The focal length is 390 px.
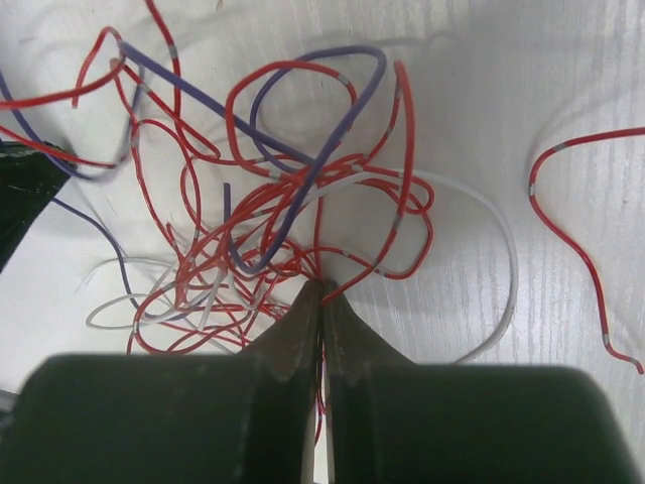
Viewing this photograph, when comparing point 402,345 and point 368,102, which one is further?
point 402,345

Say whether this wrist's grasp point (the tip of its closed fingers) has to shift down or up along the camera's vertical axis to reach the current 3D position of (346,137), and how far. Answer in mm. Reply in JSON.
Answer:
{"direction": "up", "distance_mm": 50}

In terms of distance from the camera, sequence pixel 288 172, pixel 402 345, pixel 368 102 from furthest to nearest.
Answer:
pixel 402 345 > pixel 288 172 > pixel 368 102

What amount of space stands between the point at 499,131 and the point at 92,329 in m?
0.26

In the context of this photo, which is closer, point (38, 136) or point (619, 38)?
point (619, 38)

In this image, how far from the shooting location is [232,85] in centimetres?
12.1

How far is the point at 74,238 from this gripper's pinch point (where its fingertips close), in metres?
0.14

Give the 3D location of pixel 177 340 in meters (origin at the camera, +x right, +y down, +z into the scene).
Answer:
(-0.077, 0.049, 0.208)

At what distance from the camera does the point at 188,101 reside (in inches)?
5.12

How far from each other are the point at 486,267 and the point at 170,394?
0.362 ft

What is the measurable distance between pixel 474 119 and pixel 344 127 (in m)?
0.04

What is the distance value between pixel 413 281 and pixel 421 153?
0.149ft

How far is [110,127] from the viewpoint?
0.15 metres

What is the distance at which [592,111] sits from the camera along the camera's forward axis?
9.0 centimetres

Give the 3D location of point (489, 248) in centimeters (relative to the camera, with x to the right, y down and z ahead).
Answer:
(5.0, 0.0, 11.8)

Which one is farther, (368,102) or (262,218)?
(262,218)

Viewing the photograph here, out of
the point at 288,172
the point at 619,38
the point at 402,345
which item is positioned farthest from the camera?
the point at 402,345

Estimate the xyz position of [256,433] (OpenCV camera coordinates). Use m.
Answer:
(-0.006, 0.016, 0.033)

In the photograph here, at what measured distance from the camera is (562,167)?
0.10 meters

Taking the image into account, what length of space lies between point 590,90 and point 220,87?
0.10 m

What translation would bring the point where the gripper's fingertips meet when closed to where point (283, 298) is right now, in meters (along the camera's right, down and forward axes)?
(-0.015, 0.004, 0.013)

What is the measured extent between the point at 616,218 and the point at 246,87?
0.358ft

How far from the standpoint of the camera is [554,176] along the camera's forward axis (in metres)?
0.10

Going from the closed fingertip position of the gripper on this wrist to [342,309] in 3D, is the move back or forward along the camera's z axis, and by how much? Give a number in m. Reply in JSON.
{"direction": "back", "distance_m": 0.039}

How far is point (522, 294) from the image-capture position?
4.81 inches

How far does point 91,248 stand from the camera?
199mm

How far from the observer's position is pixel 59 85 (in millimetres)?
147
